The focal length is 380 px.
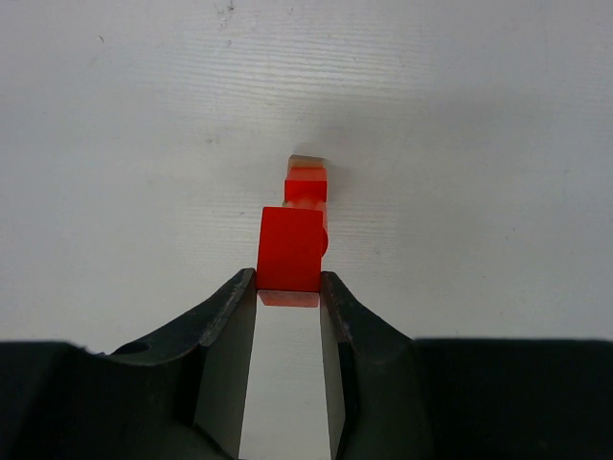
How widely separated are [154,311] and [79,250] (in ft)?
0.270

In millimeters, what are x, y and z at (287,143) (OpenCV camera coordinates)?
(-11, -69, 278)

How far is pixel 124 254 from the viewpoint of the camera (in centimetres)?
31.8

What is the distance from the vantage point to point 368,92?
10.33 inches

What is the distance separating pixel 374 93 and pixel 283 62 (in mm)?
68

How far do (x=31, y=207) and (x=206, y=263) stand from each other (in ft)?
0.502

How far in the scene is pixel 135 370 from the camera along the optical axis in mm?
44

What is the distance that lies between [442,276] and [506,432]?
29.4 cm

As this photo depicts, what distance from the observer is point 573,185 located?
0.899 ft

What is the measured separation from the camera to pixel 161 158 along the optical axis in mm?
288

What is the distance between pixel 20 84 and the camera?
27.6cm

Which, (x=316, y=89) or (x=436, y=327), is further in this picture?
(x=436, y=327)

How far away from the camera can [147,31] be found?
258 millimetres

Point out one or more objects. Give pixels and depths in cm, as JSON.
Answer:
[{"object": "red wooden cube", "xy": [289, 247], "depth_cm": 14.9}]

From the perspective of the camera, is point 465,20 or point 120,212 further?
point 120,212

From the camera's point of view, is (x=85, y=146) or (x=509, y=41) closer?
(x=509, y=41)

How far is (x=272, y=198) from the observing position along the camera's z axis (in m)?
0.293

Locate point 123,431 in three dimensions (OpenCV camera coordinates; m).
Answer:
(-0.022, 0.024, 0.045)
